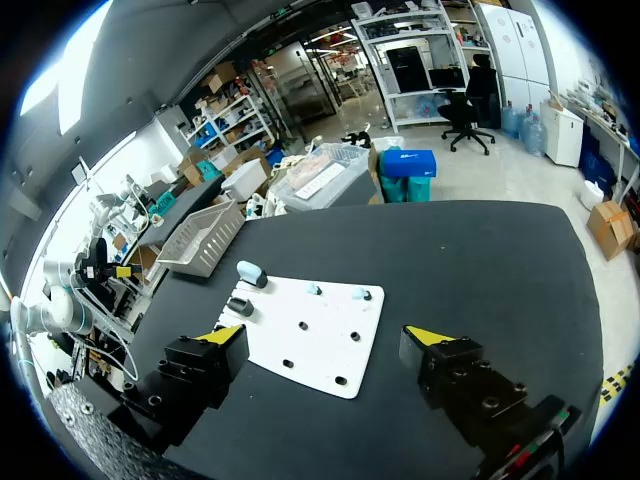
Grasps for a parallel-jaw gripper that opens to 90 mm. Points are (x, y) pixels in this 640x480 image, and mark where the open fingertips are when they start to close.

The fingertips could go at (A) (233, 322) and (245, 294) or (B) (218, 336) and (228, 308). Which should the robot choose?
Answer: A

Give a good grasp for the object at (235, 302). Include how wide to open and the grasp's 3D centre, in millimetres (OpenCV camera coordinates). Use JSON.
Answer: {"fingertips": [[231, 321], [260, 297]], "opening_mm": 74, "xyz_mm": [-142, 105, 349]}

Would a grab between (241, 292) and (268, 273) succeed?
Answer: No

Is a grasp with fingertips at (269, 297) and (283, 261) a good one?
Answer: No

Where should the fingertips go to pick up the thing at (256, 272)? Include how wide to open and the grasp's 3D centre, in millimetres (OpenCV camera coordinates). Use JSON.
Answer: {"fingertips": [[239, 283], [266, 266]], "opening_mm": 64, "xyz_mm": [-134, 45, 377]}

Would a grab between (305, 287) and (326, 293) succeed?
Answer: Yes

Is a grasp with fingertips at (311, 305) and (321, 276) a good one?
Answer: Yes

